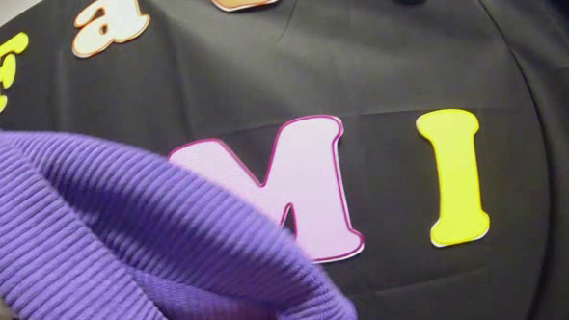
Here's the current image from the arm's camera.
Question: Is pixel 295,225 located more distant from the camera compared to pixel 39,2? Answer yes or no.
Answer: No

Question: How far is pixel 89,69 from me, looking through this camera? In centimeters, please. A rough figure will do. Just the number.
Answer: 60

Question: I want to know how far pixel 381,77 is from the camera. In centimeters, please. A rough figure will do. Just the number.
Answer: 57

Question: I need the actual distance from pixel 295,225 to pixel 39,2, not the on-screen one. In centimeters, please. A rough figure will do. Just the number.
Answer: 109

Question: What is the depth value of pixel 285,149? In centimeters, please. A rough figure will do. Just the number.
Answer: 55

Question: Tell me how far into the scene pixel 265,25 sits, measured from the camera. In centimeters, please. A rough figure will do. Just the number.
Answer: 61

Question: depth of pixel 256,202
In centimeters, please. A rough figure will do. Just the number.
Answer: 53

